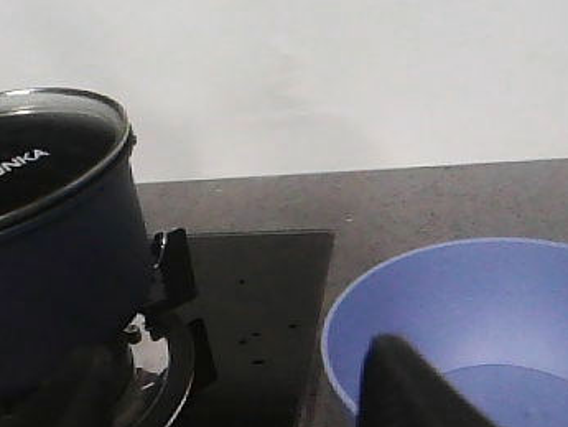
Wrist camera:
Q1. How far away does pixel (5, 40) sit from the point where this was shot?
a: 93 cm
b: 135 cm
c: 64 cm
d: 196 cm
A1. c

Q2. What's farther from the viewpoint: pixel (190, 93) or pixel (150, 307)?
a: pixel (150, 307)
b: pixel (190, 93)
A2. b

Q3. How far is pixel (259, 157) from where the picture was taken?
a: 67 cm
b: 37 cm
c: 121 cm
d: 220 cm
A3. a

Q4. What's the depth to pixel (409, 383)?
a: 2 cm
b: 10 cm
c: 6 cm
d: 4 cm
A4. b

Q5. Which is farther from the spot the photo was taken from, pixel (367, 267) or pixel (351, 198)?
a: pixel (351, 198)
b: pixel (367, 267)
A5. a

Q6. Between pixel (351, 198) and pixel (259, 157), what's the distance?
a: 19 cm
b: 9 cm
c: 36 cm
A6. b

Q7. Judging from the image, how far is pixel (367, 267) from pixel (5, 40)?
a: 17 cm
b: 35 cm
c: 8 cm
A7. b

